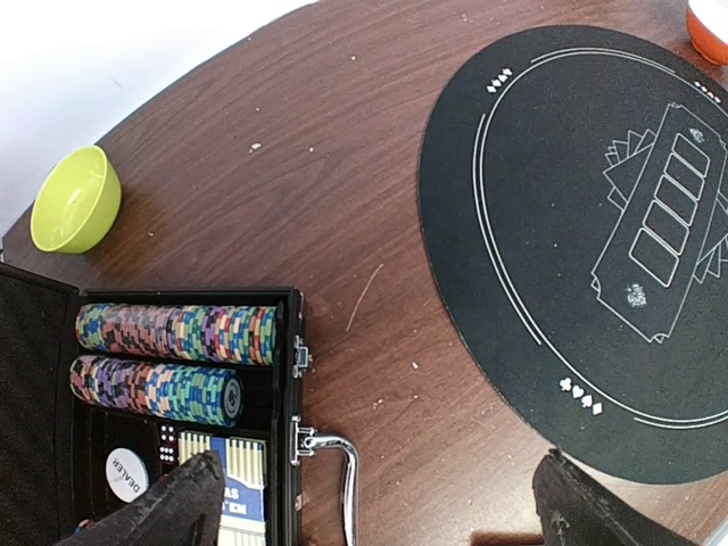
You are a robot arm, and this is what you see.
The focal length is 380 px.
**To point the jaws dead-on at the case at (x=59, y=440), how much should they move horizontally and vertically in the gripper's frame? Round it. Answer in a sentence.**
Aiming the tool tip at the case without moving forward requires 27 centimeters to the left and 13 centimeters down.

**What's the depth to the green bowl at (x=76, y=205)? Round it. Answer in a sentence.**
The green bowl has a depth from the camera of 31 centimeters.

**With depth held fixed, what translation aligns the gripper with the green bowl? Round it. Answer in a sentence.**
Along its own axes, the gripper should go toward the green bowl by 32 centimeters to the left and 3 centimeters up.

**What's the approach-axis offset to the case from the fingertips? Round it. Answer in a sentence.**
The along-axis distance from the fingertips to the case works out to 8 centimeters.

